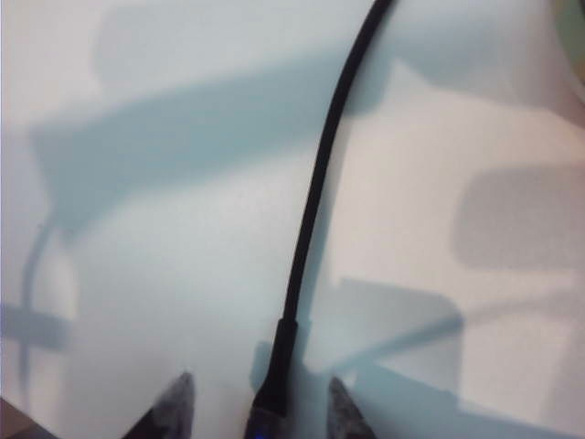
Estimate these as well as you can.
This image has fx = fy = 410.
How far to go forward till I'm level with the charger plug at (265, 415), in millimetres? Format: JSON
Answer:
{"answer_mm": 7}
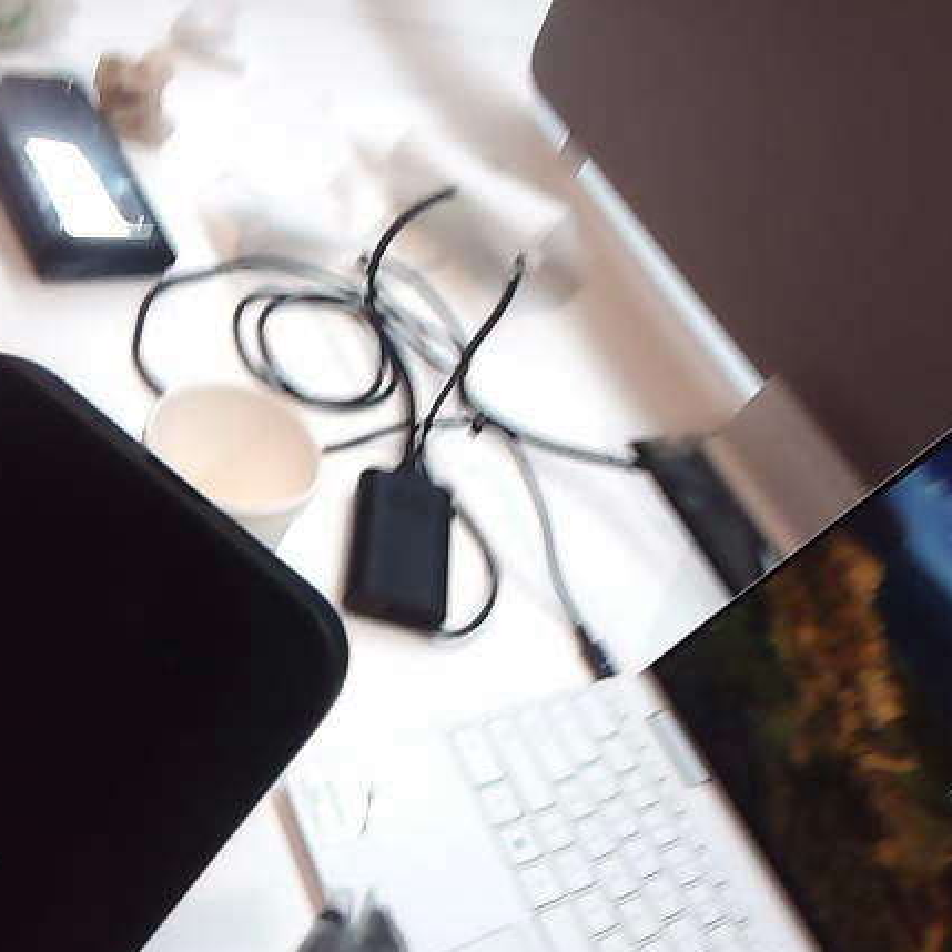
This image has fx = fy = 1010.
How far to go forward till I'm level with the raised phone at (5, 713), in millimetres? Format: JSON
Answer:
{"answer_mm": 58}
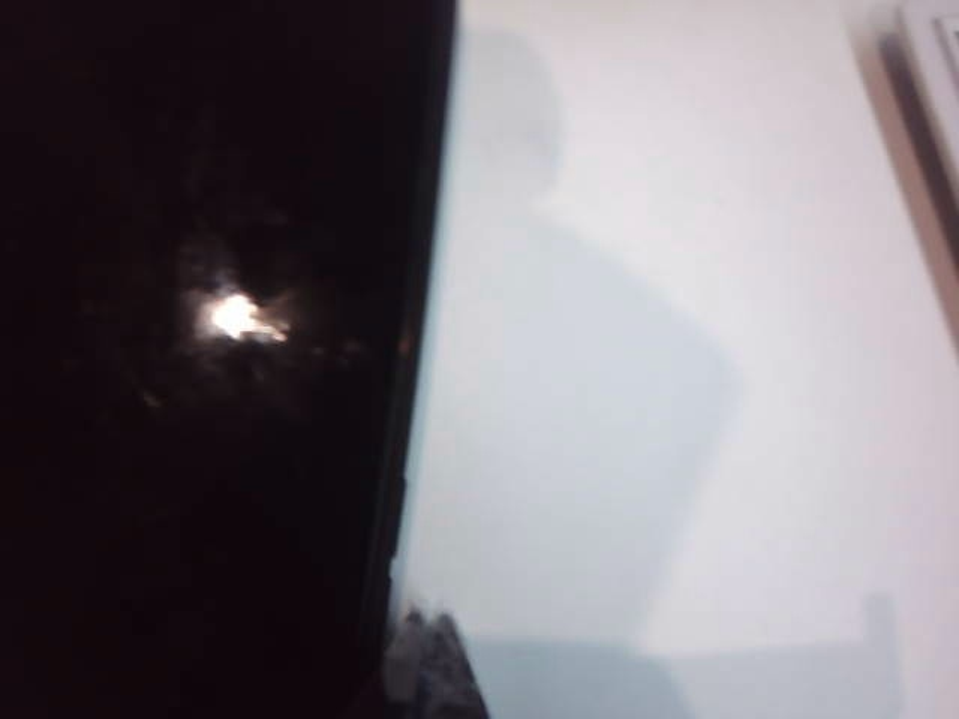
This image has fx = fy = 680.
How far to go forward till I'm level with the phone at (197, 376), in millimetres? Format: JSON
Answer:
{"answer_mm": 24}
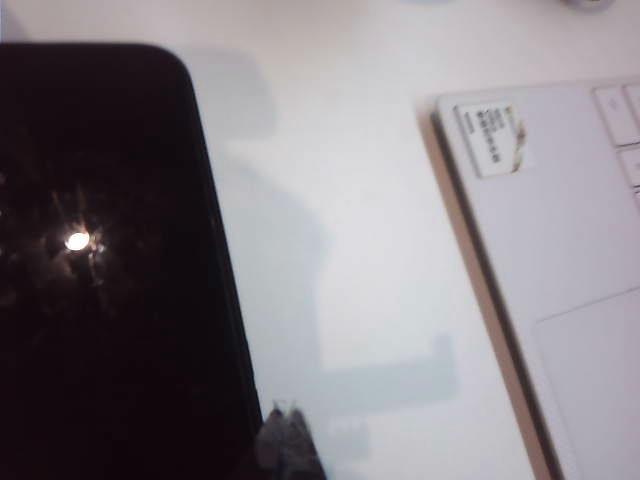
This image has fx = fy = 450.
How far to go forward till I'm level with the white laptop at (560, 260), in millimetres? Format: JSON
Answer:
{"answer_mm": 85}
